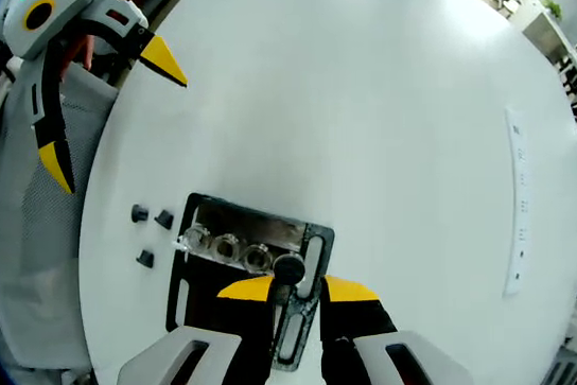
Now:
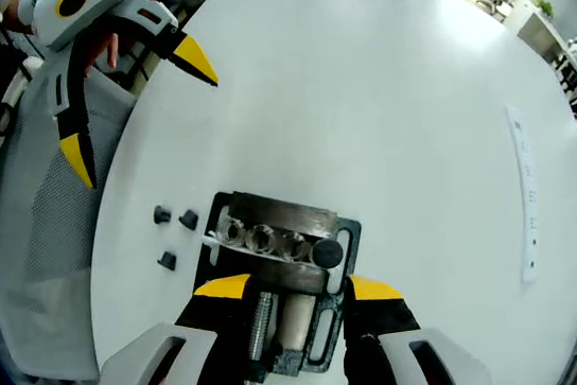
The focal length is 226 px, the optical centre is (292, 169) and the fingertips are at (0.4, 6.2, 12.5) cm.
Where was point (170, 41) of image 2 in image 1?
[138, 43]
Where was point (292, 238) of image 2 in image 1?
[256, 249]
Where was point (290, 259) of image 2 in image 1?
[253, 269]
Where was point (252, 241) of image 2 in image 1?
[217, 250]
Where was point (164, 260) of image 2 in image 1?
[143, 258]
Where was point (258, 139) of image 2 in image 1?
[235, 137]
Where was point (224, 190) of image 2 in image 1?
[198, 191]
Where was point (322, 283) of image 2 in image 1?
[287, 294]
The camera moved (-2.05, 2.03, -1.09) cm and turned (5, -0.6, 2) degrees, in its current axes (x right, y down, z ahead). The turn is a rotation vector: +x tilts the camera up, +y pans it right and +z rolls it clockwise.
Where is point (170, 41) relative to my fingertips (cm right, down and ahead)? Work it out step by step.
Same point in image 1: (138, 43)
Lens distortion: too large to triangulate
Depth by eye ≈ 14.1 cm
Right of the camera ≈ -9.9 cm
Down from the camera ≈ -10.4 cm
From the fingertips = (right, down, depth) − fingertips = (-9.9, -10.4, 14.1) − (0.4, 6.2, 12.5) = (-10.3, -16.6, 1.6) cm
Would the fingertips close on that exact spot? no
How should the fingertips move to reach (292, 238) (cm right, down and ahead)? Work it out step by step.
Same point in image 1: (256, 249)
Lens distortion: too large to triangulate
Depth by eye ≈ 15.1 cm
Right of the camera = (x − centre x) × depth / focal length = (292 − 292) × 15.1 / 226 = 0.0 cm
Down from the camera = (y − centre y) × depth / focal length = (238 − 169) × 15.1 / 226 = 4.6 cm
From the fingertips = (right, down, depth) − fingertips = (0.0, 4.6, 15.1) − (0.4, 6.2, 12.5) = (-0.4, -1.6, 2.6) cm
Would the fingertips close on that exact spot? no
